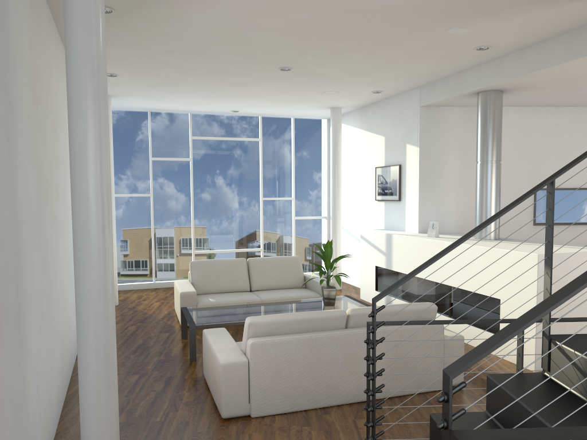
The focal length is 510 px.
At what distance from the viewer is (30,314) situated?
2.11 m

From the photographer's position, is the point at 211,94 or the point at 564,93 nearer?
the point at 564,93

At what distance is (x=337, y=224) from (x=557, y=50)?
3.54 metres

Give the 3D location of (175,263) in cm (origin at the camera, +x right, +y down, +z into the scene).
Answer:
(-165, 43, 713)

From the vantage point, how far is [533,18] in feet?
10.9

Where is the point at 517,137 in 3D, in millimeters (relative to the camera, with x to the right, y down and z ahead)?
(2424, -1039, 5489)

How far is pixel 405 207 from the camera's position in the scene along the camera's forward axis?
5742 millimetres

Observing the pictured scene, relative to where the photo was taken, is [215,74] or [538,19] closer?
[538,19]

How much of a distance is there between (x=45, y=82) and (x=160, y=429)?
6.59 feet

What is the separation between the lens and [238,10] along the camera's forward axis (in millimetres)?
3114

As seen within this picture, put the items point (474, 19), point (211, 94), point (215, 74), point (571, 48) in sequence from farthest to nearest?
point (211, 94)
point (215, 74)
point (571, 48)
point (474, 19)

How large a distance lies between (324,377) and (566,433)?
192 cm

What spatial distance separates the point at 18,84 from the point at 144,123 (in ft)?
16.4

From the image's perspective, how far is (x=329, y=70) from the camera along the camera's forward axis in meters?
4.66

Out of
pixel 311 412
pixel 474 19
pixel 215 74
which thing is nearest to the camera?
pixel 311 412

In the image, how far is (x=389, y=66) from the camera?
4.53 m

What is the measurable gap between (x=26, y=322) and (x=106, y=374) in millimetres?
387

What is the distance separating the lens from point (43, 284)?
98.6 inches

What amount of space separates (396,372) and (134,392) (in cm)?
168

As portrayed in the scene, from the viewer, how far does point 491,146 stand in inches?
182

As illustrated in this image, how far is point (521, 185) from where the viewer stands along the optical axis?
553cm

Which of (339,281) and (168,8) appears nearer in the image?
(168,8)

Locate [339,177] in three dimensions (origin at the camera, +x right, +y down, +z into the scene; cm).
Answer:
(61, -74, 670)
